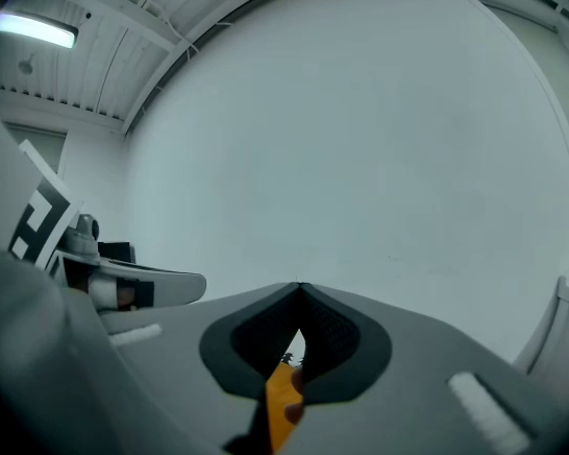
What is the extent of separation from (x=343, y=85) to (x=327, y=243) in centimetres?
49.5

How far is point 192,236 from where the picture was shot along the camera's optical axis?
74.4 cm

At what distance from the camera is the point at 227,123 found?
0.600 meters

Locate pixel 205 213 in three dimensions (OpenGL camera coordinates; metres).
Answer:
(-0.353, 0.058, -0.677)

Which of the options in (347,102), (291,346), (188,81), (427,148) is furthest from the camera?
(188,81)

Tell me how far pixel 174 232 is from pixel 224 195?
496 millimetres

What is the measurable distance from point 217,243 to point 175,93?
144.9 centimetres

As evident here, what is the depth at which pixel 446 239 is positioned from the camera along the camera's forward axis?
0.884 feet

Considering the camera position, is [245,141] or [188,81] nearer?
[245,141]

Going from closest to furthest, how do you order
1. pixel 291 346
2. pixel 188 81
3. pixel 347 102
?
pixel 347 102, pixel 291 346, pixel 188 81

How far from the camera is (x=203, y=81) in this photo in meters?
0.734

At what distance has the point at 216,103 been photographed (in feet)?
2.128

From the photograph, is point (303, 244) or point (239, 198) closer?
point (303, 244)

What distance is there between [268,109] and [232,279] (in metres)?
0.665

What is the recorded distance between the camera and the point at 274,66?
472 mm

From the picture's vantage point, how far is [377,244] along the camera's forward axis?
35.5 centimetres

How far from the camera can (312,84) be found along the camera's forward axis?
0.405 meters

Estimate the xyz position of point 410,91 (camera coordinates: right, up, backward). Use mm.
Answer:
(347, 377, -264)

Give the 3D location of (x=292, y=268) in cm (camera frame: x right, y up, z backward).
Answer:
(2.3, -12.6, -47.8)

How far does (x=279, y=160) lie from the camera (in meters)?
0.479

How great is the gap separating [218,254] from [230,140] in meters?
0.476

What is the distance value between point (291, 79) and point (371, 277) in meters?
0.711
